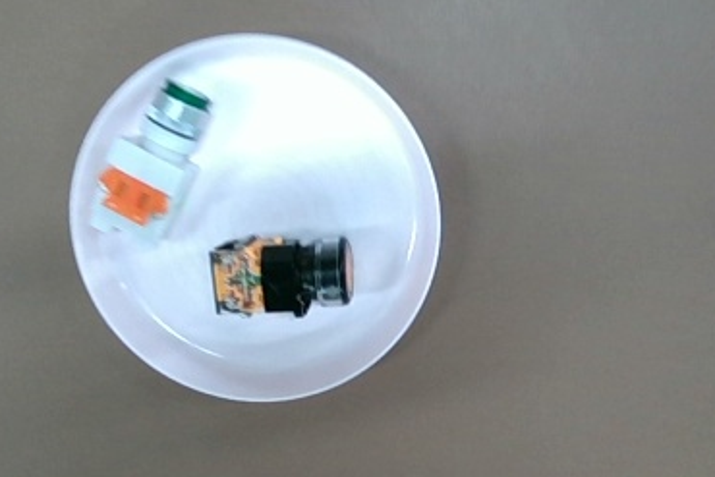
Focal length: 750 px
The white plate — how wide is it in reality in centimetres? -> It measures about 18 centimeters.
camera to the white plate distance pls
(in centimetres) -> Close to 38 centimeters.
